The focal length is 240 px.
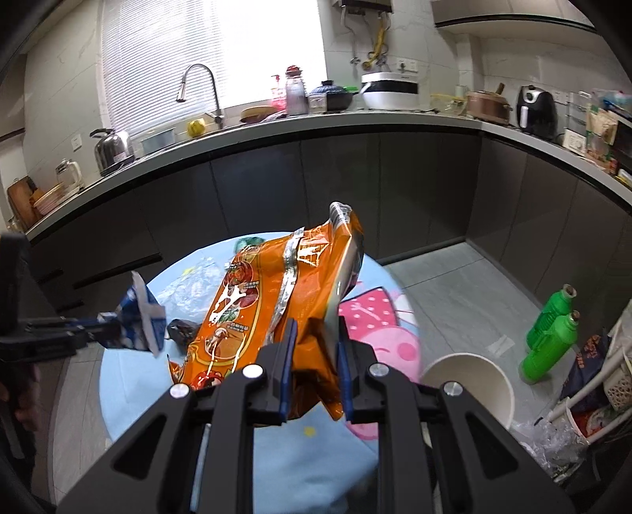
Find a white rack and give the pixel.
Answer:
[595,383]

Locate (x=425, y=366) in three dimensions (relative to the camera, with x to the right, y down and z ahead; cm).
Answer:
(41.9, 40.2, 81.5)

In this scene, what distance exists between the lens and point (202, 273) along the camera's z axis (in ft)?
1.363

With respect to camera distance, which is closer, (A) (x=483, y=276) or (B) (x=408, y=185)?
(B) (x=408, y=185)

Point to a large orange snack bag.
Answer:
(277,297)

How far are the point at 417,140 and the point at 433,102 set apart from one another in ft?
2.593

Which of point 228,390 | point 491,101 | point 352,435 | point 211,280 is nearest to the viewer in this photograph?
point 228,390

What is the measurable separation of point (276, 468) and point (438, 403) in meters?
0.228

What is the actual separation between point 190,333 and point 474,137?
147.2 cm

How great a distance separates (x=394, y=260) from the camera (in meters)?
1.320

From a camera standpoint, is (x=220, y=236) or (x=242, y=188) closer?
(x=242, y=188)

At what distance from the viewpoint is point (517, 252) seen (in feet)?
3.239

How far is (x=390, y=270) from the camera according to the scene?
1285mm

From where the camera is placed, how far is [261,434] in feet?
0.727

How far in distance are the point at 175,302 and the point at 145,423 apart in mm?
363

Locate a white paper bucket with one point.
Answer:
(470, 384)

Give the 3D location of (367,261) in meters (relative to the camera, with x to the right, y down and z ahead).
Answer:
(0.095, -0.004, 0.452)

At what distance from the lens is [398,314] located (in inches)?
13.47

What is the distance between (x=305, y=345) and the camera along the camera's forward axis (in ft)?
0.319

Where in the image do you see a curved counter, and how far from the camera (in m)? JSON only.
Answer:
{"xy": [316, 119], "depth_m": 0.790}

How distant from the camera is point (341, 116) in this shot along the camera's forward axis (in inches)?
31.70
